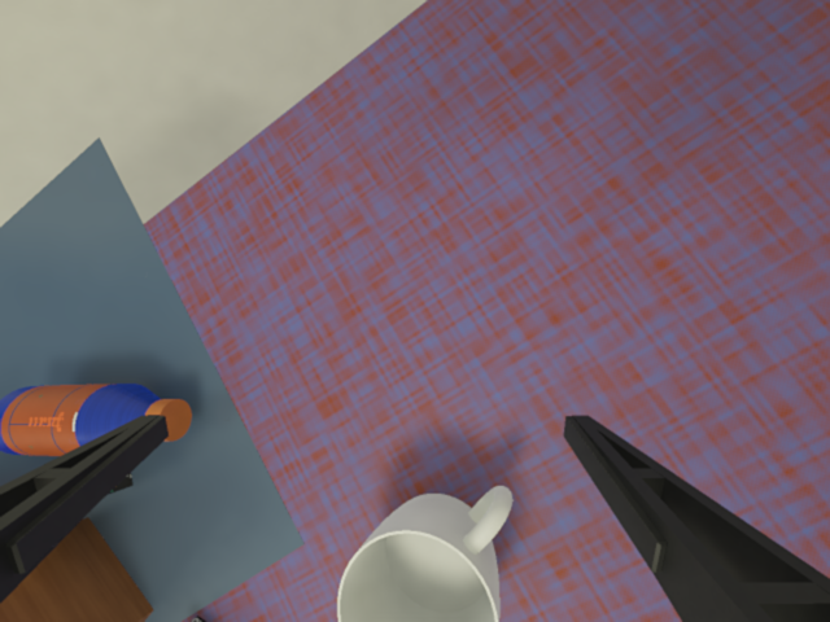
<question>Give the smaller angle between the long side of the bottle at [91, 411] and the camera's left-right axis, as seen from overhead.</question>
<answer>2 degrees</answer>
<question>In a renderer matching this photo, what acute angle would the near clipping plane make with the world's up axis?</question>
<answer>75 degrees</answer>
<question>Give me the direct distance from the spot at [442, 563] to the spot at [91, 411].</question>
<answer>0.27 m</answer>
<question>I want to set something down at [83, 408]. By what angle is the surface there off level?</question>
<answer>26 degrees</answer>
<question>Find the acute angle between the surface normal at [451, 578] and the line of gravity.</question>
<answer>0 degrees</answer>
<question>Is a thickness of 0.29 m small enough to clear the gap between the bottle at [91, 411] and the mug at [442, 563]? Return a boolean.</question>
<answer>false</answer>
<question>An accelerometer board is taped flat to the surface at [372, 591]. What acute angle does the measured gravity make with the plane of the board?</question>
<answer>4 degrees</answer>
